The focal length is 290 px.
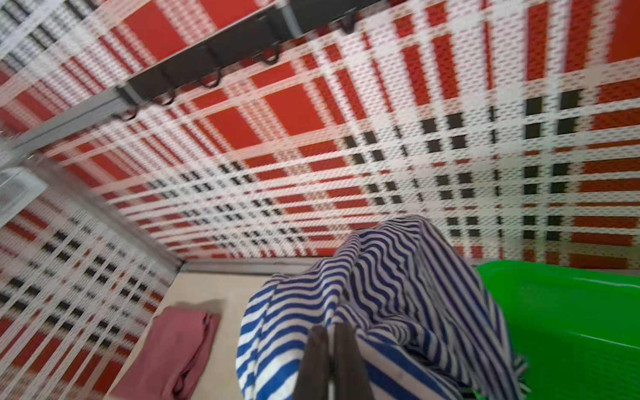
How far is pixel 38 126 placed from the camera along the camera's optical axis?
53.7 cm

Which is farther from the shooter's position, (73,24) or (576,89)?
(73,24)

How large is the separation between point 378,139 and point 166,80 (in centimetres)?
27.6

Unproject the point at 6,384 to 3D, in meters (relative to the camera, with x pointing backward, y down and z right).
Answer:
(-0.619, 0.344, -0.628)

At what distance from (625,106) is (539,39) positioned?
116 millimetres

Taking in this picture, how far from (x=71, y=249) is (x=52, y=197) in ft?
0.398

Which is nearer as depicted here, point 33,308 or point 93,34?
point 93,34

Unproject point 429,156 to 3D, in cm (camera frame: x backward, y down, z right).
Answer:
(-39.0, -5.7, 15.2)

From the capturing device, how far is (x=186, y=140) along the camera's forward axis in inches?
19.78

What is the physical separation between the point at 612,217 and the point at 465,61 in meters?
0.300

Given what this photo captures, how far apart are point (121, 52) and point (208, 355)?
1.813 feet

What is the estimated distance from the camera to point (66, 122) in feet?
1.615

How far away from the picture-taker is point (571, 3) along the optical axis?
22.2 centimetres

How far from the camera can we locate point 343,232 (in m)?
0.606

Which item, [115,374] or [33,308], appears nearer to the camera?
[33,308]

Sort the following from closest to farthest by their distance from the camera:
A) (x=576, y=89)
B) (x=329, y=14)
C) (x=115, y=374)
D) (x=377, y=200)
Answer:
(x=329, y=14) → (x=576, y=89) → (x=377, y=200) → (x=115, y=374)

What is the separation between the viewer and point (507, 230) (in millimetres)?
459

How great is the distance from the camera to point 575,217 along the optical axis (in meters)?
0.394

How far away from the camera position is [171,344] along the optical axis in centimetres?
66.1

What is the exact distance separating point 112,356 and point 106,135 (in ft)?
1.847

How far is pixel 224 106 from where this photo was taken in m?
0.419

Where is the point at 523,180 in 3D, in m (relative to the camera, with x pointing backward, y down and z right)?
(-0.376, -0.025, 0.273)

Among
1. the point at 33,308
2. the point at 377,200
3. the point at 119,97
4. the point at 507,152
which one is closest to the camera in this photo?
the point at 507,152
